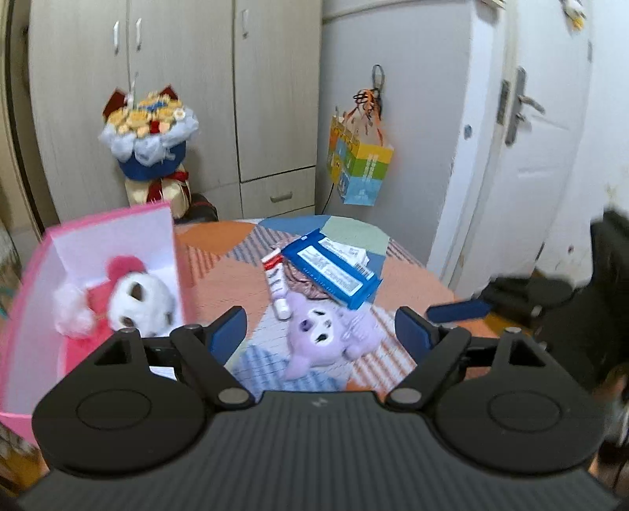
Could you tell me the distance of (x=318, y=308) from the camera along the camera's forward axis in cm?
32.5

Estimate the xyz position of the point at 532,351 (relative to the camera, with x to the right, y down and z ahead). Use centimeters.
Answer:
(6.5, 3.3, 6.7)

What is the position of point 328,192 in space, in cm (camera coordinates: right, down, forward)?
(4.6, -21.6, 125.8)

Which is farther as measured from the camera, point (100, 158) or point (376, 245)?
point (100, 158)

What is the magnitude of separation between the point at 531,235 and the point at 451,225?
64.2cm

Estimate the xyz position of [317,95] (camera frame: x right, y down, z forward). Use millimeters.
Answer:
(0, -579, 1057)

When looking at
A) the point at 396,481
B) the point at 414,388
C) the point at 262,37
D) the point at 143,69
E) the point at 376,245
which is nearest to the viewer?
the point at 396,481

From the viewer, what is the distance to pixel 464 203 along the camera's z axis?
0.730 metres

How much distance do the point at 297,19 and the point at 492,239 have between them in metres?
1.036

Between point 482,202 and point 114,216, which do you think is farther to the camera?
point 482,202

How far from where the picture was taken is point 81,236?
1.024 feet

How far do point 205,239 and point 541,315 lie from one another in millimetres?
490

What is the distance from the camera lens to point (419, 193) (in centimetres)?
77.2

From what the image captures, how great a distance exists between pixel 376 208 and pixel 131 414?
96.3 centimetres

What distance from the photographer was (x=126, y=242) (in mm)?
350

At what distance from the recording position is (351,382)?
0.929ft

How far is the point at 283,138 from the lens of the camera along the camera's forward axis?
1.075m

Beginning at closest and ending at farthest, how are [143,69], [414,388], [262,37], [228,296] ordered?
[414,388]
[228,296]
[143,69]
[262,37]

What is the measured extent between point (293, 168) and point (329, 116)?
0.851 ft

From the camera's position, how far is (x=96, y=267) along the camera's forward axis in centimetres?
34.4

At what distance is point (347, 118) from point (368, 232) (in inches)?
19.08

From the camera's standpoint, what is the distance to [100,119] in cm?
65.9

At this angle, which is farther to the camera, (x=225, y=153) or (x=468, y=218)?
(x=225, y=153)
